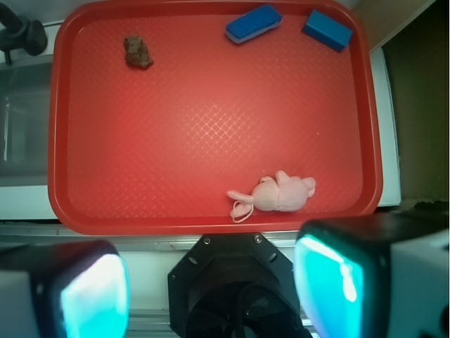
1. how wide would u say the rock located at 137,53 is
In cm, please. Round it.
~3 centimeters
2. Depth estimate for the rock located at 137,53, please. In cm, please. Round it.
~26 centimeters
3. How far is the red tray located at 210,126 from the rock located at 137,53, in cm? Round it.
~12 centimeters
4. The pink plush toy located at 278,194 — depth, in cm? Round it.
~26 centimeters
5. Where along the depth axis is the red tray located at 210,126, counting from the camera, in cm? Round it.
~28 centimeters
